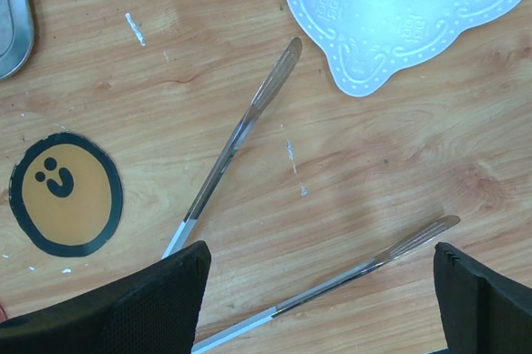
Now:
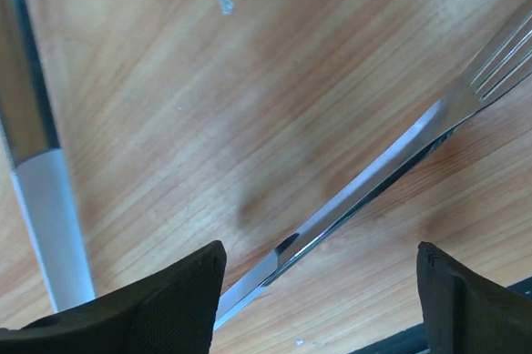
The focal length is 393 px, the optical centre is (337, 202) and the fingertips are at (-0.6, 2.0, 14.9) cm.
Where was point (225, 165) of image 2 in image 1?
[269, 255]
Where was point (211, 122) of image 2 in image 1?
[273, 234]
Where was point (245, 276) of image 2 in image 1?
[244, 320]
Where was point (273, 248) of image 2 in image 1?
[271, 307]
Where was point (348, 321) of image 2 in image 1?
out of view
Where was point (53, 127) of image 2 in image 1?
[200, 209]
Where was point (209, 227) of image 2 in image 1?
[242, 284]
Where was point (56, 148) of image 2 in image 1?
[197, 219]
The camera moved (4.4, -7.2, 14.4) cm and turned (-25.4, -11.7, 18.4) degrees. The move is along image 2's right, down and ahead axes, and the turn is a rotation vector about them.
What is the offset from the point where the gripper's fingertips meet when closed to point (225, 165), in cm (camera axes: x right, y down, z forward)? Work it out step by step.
Match in image 1: (269, 255)
Lens distortion: small
Without the rotation = (269, 255) rotated by (25.4, 11.7, -18.4) degrees = (341, 86)
Parallax in x = 341 - 225 = 116 px
Pixels from centre = 341 - 337 = 4 px
Depth = (focal length × move right - pixels from centre × move ahead) / parallax = (393 × 4.4 - 4 × 14.4) / 116 = (1729.2 - 57.6) / 116 = 1671.6 / 116 = 14.4 cm
Right of the camera = (x - centre x) × depth / focal length = (225 - 337) × 14.4 / 393 = -4.1 cm
Down from the camera = (y - centre y) × depth / focal length = (165 - 202) × 14.4 / 393 = -1.4 cm
From the fingertips = (right, down, depth) - fingertips = (-4.1, -1.4, 14.4) - (-0.6, 2.0, 14.9) = (-3.5, -3.4, -0.5) cm
Would closing now pinch that exact spot? no
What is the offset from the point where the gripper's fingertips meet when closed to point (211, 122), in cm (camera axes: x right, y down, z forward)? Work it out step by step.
Match in image 1: (273, 234)
Lens distortion: small
Without the rotation = (273, 234) rotated by (25.4, 11.7, -18.4) degrees = (337, 63)
Parallax in x = 337 - 211 = 126 px
Pixels from centre = 337 - 337 = 0 px
Depth = (focal length × move right - pixels from centre × move ahead) / parallax = (393 × 4.4 - 0 × 14.4) / 126 = (1729.2 - 0) / 126 = 1729.2 / 126 = 13.7 cm
Right of the camera = (x - centre x) × depth / focal length = (211 - 337) × 13.7 / 393 = -4.4 cm
Down from the camera = (y - centre y) × depth / focal length = (122 - 202) × 13.7 / 393 = -2.8 cm
From the fingertips = (right, down, depth) - fingertips = (-4.4, -2.8, 13.7) - (-0.6, 2.0, 14.9) = (-3.8, -4.8, -1.2) cm
Would closing now pinch that exact spot? no
